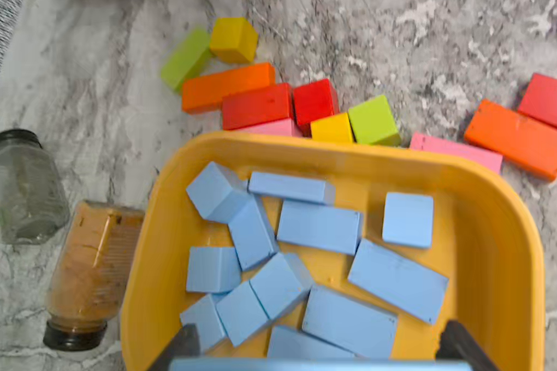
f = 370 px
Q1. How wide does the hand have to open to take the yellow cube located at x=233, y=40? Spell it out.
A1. Four centimetres.

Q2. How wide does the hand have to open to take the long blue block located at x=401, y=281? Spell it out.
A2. Three centimetres.

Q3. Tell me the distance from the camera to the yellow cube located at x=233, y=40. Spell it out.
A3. Thirty-one centimetres.

